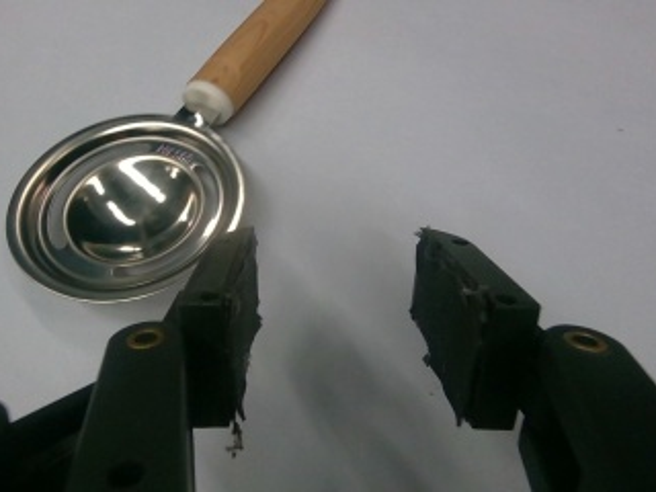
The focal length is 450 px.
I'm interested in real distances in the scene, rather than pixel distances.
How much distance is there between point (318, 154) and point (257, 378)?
84 mm

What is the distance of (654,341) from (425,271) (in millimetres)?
89

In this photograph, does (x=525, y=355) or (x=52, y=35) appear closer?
(x=525, y=355)

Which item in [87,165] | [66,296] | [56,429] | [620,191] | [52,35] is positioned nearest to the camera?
[56,429]

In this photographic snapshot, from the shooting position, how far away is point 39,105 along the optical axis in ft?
0.561

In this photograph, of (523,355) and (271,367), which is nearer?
(523,355)

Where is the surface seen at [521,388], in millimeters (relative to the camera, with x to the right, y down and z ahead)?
(31, 23, 75)

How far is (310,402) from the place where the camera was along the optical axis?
0.402ft

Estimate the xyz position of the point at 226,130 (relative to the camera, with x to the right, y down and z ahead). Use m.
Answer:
(-0.040, -0.045, 0.170)

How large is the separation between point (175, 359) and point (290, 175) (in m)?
0.107

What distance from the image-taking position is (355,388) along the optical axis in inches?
4.94

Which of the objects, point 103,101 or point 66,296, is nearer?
point 66,296

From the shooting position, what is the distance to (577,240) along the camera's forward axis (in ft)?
0.509

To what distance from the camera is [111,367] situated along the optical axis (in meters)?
0.060

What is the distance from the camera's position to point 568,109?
186 millimetres

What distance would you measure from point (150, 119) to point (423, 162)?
9.9cm

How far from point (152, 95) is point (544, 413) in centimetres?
17.4

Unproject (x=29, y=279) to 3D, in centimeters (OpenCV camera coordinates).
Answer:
(-9.5, 1.1, 13.4)

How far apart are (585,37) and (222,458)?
229 mm

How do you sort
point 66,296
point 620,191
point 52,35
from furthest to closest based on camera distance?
point 52,35 → point 620,191 → point 66,296

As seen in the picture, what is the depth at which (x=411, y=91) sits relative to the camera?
0.612 ft

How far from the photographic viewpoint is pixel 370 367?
0.129 m

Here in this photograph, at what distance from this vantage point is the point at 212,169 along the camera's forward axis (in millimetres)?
145
